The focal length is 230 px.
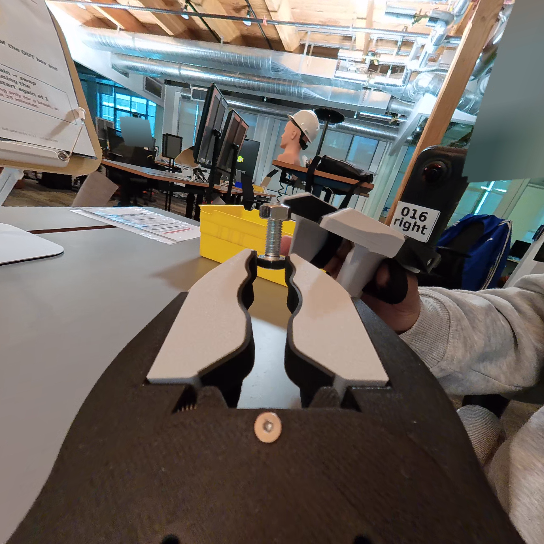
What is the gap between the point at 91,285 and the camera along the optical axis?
0.293m

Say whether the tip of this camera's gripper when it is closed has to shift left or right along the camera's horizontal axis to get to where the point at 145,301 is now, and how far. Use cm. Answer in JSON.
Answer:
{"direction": "left", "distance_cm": 16.0}

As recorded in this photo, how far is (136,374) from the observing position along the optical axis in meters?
0.064

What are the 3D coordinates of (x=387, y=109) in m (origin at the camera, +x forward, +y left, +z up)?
(4.225, -2.132, 3.008)

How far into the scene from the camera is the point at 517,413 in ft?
1.033

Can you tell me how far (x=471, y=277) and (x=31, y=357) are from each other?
234.5cm

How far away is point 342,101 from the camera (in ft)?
14.234

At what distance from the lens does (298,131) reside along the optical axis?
1.636 m

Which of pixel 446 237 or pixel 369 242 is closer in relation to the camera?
pixel 369 242

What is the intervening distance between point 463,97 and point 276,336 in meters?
4.250

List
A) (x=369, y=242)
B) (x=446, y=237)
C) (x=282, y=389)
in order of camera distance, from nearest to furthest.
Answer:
(x=369, y=242) → (x=282, y=389) → (x=446, y=237)

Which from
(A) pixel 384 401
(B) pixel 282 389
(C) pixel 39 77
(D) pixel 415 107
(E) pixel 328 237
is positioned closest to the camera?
(A) pixel 384 401

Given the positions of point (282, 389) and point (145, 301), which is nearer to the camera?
point (282, 389)

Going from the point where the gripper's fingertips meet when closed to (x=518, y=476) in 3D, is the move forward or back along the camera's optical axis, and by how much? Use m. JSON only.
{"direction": "forward", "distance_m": 0.029}

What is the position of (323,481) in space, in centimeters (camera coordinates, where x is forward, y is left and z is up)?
(4.3, -1.0, -3.9)

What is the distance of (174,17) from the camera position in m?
4.120

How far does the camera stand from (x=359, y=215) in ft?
0.419

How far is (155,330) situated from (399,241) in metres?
0.134

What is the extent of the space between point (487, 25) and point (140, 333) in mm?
3435

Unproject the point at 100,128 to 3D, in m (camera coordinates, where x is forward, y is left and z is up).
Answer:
(3.467, 2.606, 2.175)

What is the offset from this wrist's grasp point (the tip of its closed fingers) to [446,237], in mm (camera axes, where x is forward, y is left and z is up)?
(1959, -1611, 308)

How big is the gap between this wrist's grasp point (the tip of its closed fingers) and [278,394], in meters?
0.138

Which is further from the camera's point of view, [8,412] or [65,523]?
[8,412]

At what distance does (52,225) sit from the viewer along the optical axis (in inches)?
17.45

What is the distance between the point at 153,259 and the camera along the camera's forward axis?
0.410 metres

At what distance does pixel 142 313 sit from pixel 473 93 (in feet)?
14.149
